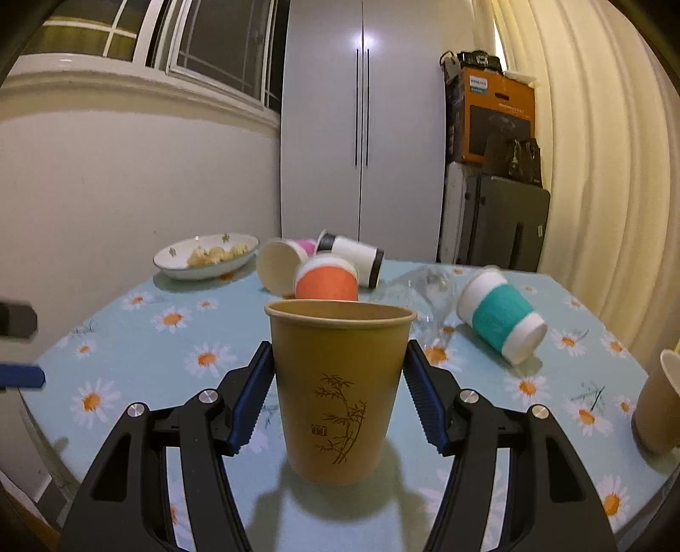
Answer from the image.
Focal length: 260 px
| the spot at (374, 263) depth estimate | 34.9 cm |
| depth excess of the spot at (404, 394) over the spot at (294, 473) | 6.5 cm |
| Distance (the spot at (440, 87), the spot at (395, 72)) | 28.0 cm |
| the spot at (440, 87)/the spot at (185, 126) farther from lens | The spot at (440, 87) |
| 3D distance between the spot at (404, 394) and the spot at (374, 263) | 19.5 cm |
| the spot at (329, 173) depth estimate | 148.1 cm |
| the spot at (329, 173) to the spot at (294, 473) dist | 156.1 cm |
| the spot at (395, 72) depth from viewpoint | 115.7 cm |
